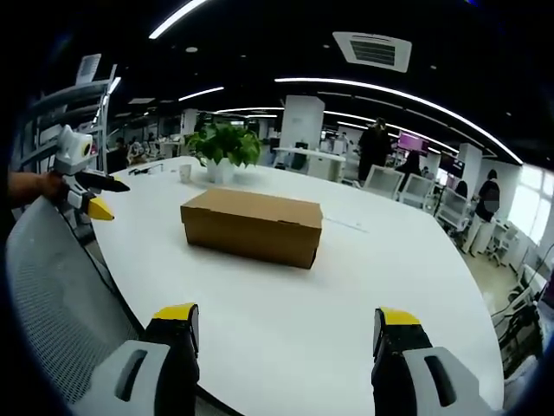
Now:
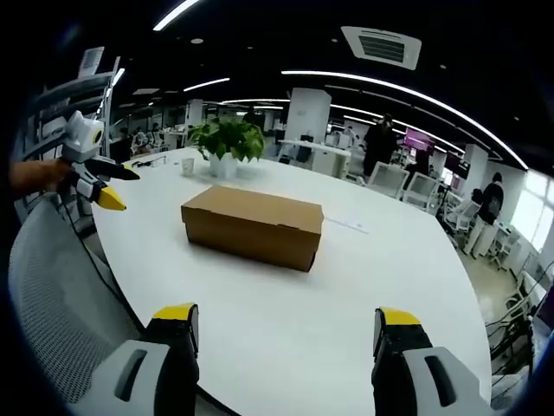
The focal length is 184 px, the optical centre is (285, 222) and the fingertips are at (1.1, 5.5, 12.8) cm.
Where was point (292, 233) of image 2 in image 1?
[293, 229]
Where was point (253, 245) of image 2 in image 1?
[253, 244]
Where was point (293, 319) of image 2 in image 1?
[297, 316]
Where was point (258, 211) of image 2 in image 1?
[257, 209]
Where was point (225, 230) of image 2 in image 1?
[225, 229]
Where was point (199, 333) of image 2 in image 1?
[199, 333]
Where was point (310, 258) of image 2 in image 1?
[311, 255]
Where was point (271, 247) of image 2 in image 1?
[271, 245]
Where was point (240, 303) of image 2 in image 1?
[241, 302]
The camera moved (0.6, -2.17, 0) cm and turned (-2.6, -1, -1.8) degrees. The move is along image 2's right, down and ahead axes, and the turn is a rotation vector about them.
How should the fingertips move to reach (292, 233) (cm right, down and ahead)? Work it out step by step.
Match in image 1: (293, 229)
Lens distortion: small
With the camera's turn undone = (293, 229) rotated by (2.6, 1, 1.8) degrees = (296, 221)
Disparity in y = 221 - 233 = -12 px
Pixels from centre = 221 - 222 = -1 px
Depth = (focal length · move down - pixels from centre · move ahead) / disparity = (184 · (-2.17) - (-1) · 0) / (-12) = (-399.28 - 0) / (-12) = -399.28 / (-12) = 33.3 cm
Right of the camera ≈ 1.4 cm
Down from the camera ≈ 1.9 cm
From the fingertips = (right, down, depth) - fingertips = (1.4, 1.9, 33.3) - (1.1, 5.5, 12.8) = (0.3, -3.6, 20.5) cm
Would the fingertips close on that exact spot? no
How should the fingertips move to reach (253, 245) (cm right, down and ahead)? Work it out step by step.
Match in image 1: (253, 244)
Lens distortion: too large to triangulate
Depth by eye ≈ 36.2 cm
Right of the camera = (x - centre x) · depth / focal length = (253 - 285) · 36.2 / 184 = -6.3 cm
Down from the camera = (y - centre y) · depth / focal length = (245 - 222) · 36.2 / 184 = 4.5 cm
From the fingertips = (right, down, depth) - fingertips = (-6.3, 4.5, 36.2) - (1.1, 5.5, 12.8) = (-7.4, -1.0, 23.4) cm
Would the fingertips close on that exact spot? no
